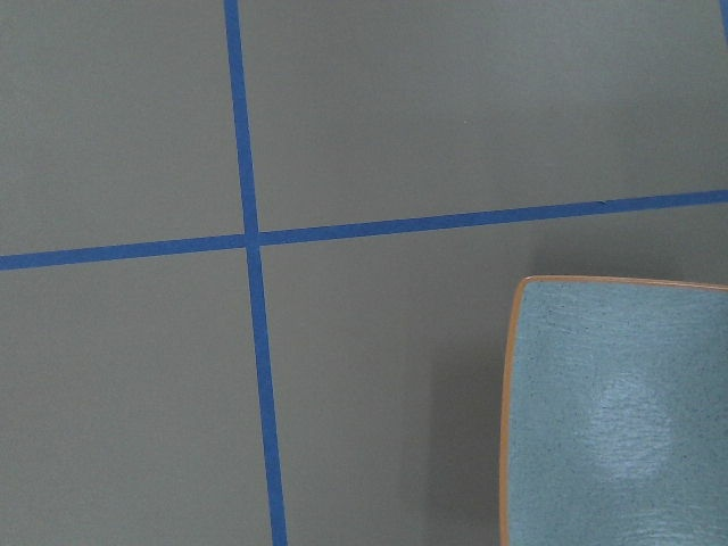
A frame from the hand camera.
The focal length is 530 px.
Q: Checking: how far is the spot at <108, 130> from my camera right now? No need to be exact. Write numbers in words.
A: Three hundred eighty-three millimetres.
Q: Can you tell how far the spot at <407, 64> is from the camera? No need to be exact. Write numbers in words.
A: Four hundred seven millimetres.
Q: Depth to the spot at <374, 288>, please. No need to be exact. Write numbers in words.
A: Three hundred ninety millimetres.
